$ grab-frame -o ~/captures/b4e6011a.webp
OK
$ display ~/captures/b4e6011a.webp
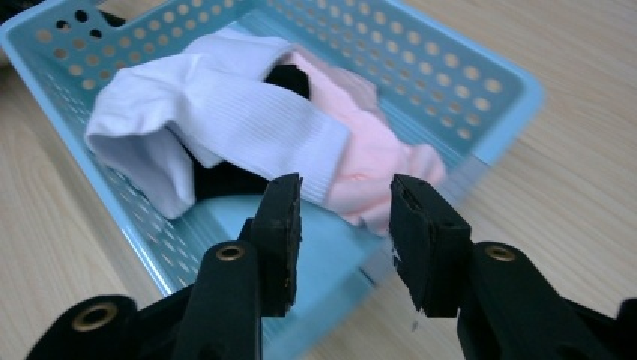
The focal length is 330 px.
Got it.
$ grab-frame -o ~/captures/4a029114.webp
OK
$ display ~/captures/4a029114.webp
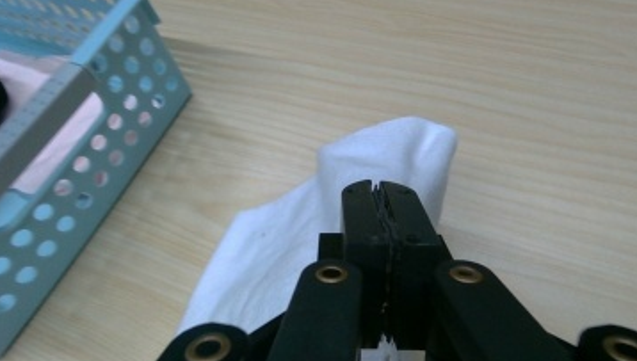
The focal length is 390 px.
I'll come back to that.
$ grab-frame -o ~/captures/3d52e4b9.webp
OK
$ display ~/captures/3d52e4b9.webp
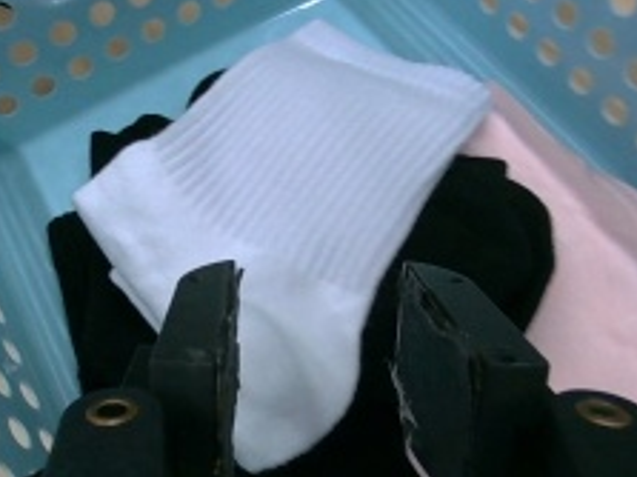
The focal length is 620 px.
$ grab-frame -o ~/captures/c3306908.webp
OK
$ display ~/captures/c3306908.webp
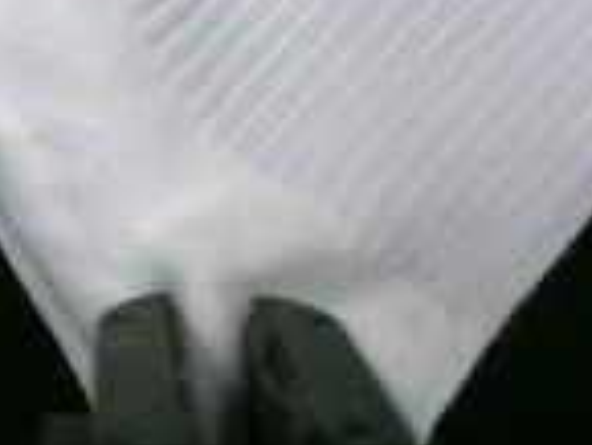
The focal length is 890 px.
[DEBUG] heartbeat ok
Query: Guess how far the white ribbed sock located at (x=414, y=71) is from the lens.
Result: 0.113 meters
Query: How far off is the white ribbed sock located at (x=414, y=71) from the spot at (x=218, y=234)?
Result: 0.037 meters
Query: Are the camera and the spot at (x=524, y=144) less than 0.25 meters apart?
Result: yes
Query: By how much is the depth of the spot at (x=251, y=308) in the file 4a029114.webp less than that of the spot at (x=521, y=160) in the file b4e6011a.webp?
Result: 0.059 meters
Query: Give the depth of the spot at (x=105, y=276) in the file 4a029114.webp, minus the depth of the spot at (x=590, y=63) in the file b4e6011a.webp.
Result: -0.066 meters
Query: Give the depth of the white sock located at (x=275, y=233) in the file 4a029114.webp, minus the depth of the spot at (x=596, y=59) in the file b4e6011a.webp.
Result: -0.079 meters
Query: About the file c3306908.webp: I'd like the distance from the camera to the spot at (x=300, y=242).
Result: 0.091 meters
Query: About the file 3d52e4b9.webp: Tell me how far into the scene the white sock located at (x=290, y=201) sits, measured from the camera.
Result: 0.166 meters
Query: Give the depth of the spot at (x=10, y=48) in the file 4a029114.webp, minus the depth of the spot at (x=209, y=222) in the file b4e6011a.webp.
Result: 0.107 meters
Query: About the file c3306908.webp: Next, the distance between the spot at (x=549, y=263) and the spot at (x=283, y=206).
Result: 0.039 meters
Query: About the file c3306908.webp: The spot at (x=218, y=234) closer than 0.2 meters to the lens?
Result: yes
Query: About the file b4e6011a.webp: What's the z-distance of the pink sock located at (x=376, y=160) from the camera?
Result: 0.240 meters
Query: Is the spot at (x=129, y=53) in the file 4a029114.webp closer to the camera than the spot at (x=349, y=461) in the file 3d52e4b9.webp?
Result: no
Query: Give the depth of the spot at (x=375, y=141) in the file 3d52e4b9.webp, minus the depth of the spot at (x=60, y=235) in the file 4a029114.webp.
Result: -0.036 meters
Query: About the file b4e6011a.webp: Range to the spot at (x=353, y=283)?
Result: 0.131 meters
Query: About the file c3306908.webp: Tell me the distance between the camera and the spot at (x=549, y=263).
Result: 0.114 meters
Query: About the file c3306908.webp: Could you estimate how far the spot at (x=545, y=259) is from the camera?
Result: 0.114 meters
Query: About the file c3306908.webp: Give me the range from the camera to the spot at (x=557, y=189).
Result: 0.115 meters
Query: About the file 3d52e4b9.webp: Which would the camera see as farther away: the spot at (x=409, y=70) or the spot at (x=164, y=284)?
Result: the spot at (x=409, y=70)
